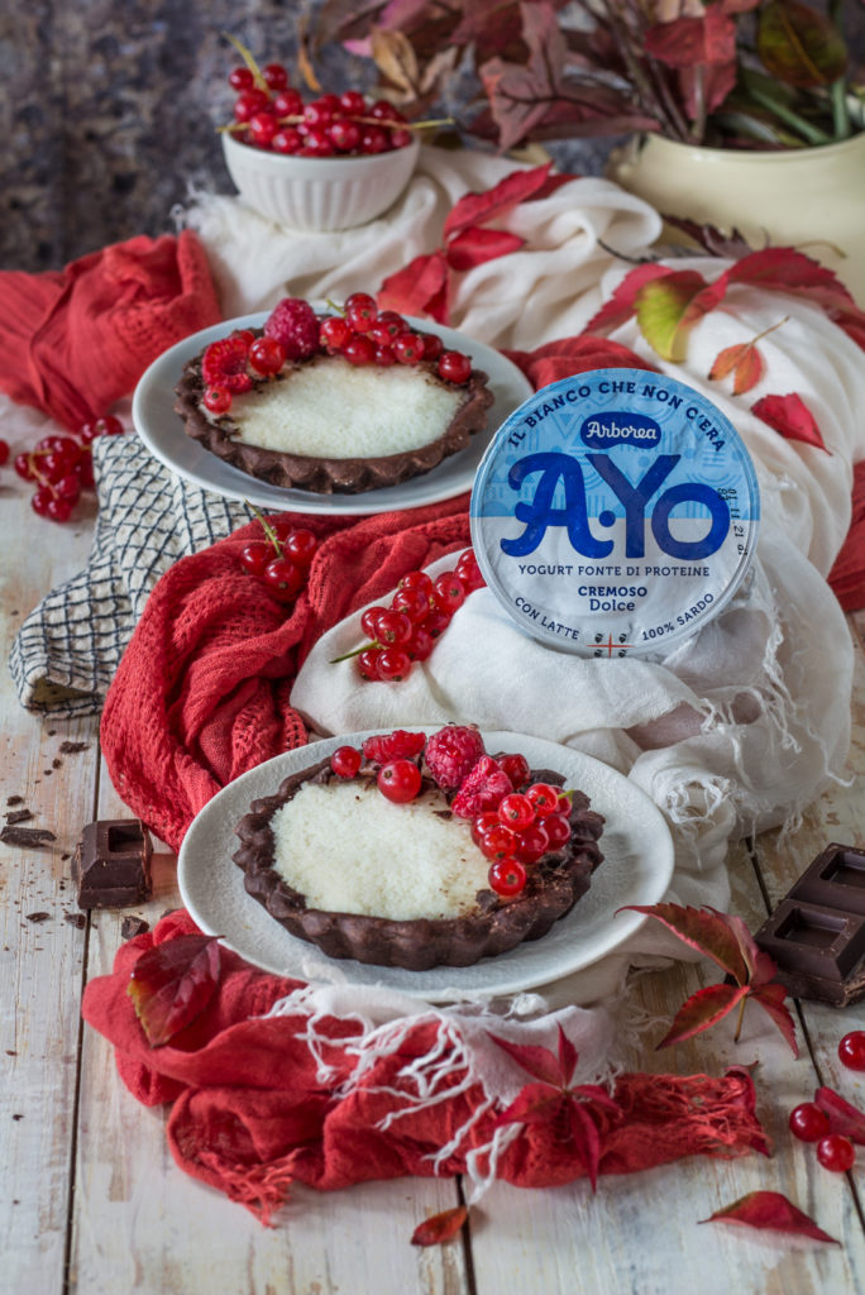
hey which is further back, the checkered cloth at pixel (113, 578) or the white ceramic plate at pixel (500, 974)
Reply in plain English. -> I think the checkered cloth.
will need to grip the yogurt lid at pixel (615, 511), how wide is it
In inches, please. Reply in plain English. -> The yogurt lid at pixel (615, 511): about 3.8 inches.
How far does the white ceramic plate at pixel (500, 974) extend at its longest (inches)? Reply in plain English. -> around 5.9 inches
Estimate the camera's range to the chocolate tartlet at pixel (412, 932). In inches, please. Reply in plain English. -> It's about 25.0 inches away.
